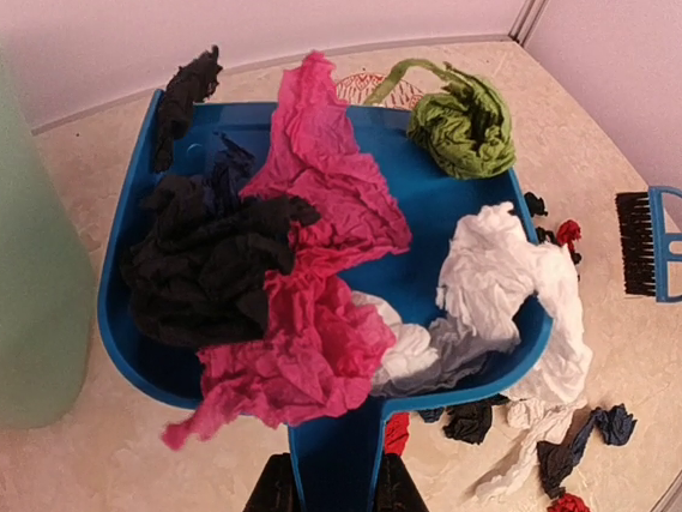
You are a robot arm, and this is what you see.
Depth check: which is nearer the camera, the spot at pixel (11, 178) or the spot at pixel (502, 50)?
The spot at pixel (11, 178)

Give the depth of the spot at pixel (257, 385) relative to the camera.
~7.4cm

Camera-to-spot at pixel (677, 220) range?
~54.6cm

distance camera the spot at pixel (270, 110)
~14.0cm

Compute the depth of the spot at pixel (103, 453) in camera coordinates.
~27.6cm

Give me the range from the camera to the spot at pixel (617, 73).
~59.8cm

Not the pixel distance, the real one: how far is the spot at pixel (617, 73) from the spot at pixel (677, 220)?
~27.6cm

